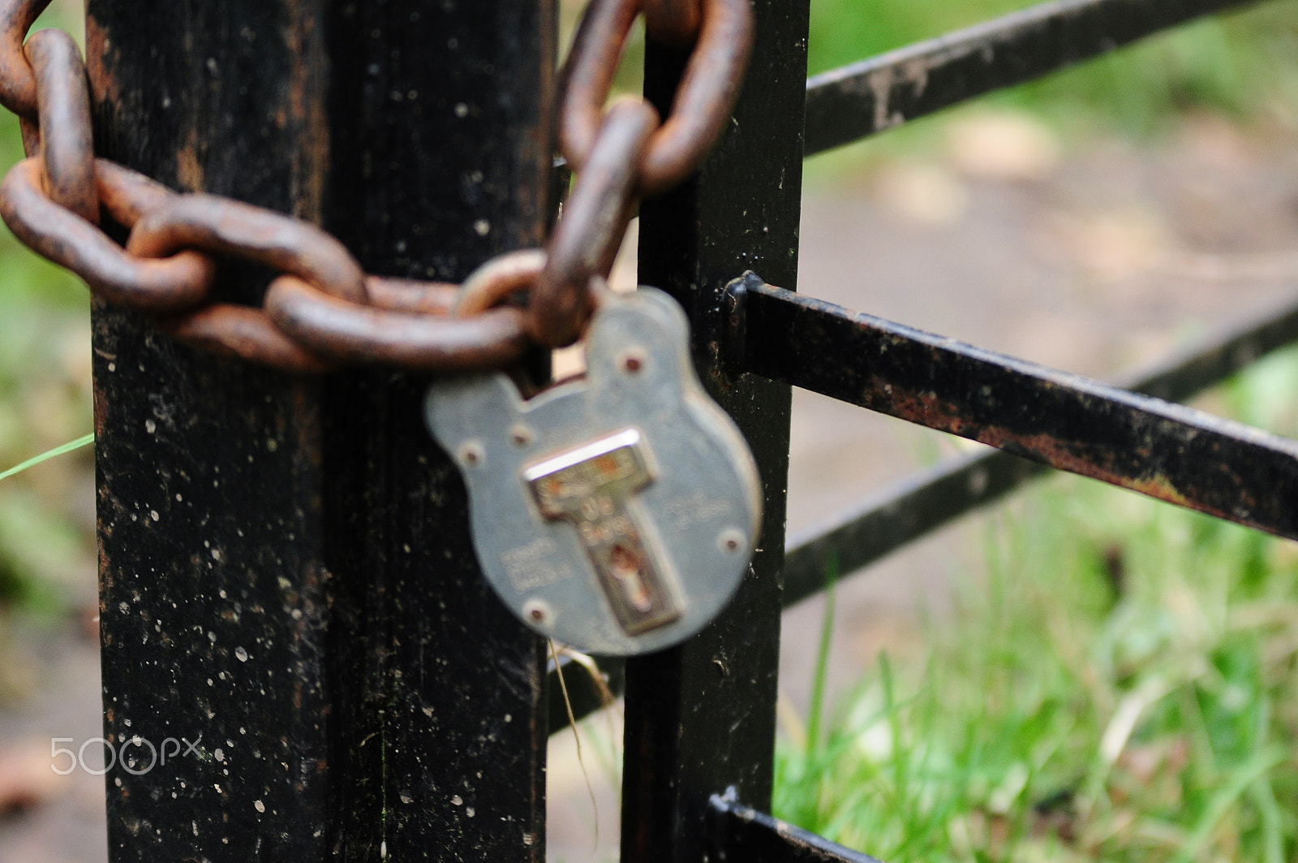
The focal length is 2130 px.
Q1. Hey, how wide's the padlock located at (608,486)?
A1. Looks like 7 cm.

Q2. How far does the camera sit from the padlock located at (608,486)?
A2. It's 42 cm away.

